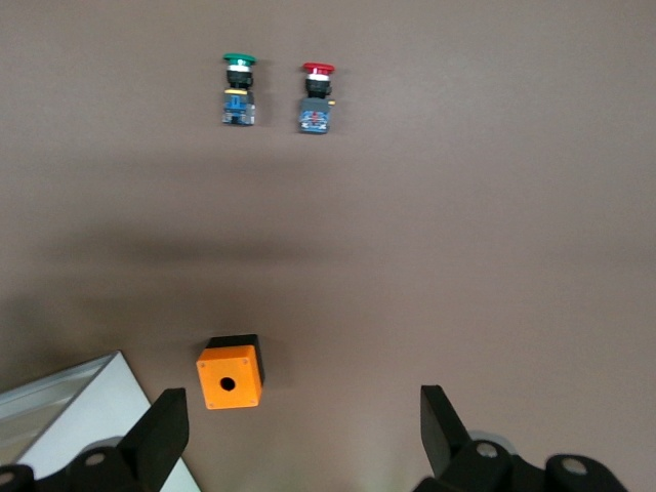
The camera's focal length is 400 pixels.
Q: How much more distant than point [406, 209] is point [575, 419] in mm? Answer in JSON.
A: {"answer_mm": 91}
Q: The orange box near [231, 376]: less than 400 mm from camera? Answer in JSON.
A: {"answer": false}
Q: What depth does the camera see point [152, 188] at in mm? Answer in JSON.
A: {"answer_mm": 523}
Q: Please tell me the depth of point [196, 324] as seen from the camera. (in mm) Answer in JSON.
A: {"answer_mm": 580}
Q: Compute the depth of point [531, 280] in camera coordinates. (in mm) Answer in JSON.
A: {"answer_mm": 551}
